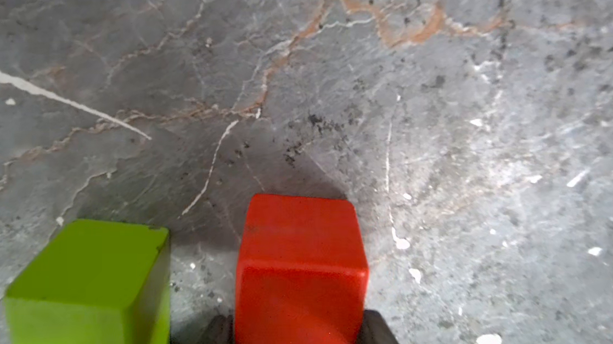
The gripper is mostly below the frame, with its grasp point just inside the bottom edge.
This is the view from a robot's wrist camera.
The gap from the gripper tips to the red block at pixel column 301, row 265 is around 1 in.
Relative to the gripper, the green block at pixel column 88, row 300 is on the left.
